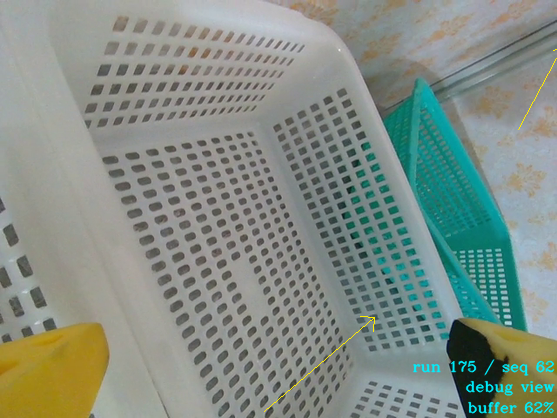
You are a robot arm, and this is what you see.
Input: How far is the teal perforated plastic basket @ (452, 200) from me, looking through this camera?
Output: 20.0 inches
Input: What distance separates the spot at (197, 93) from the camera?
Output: 9.7 inches
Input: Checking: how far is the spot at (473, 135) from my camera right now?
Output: 24.0 inches
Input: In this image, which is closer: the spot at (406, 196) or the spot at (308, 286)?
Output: the spot at (406, 196)
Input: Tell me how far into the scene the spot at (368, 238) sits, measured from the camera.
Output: 11.8 inches
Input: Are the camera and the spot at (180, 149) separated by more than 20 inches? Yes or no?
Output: no
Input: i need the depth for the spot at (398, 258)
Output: 11.3 inches
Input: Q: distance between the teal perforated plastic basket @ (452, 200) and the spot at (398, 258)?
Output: 11.0 inches
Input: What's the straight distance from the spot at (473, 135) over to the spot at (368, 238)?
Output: 17.5 inches
